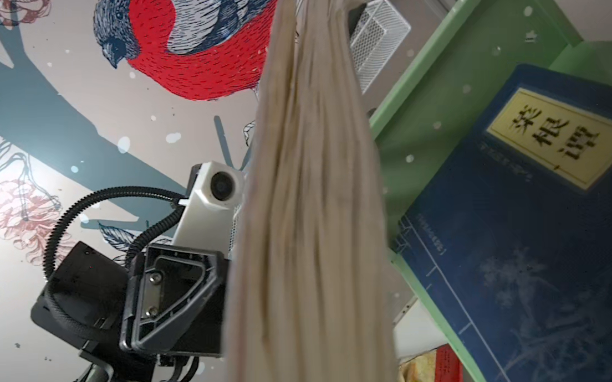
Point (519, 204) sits 20.7 centimeters from the camera.
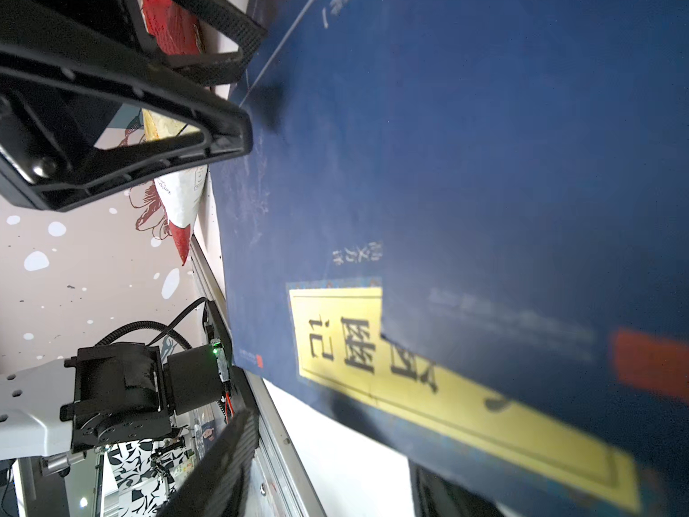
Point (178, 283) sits 61.2 centimeters from the camera.
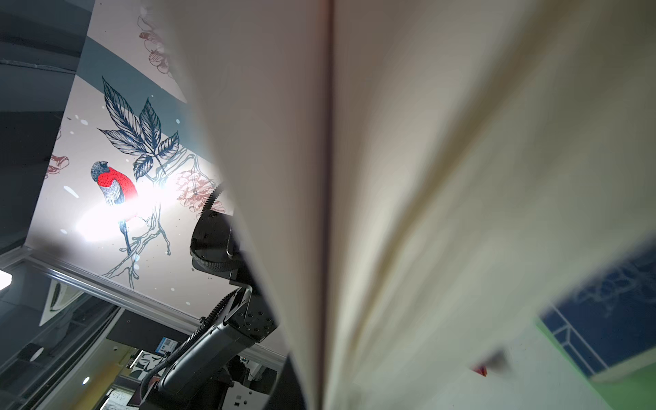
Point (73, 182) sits 58.8 centimeters from the camera.
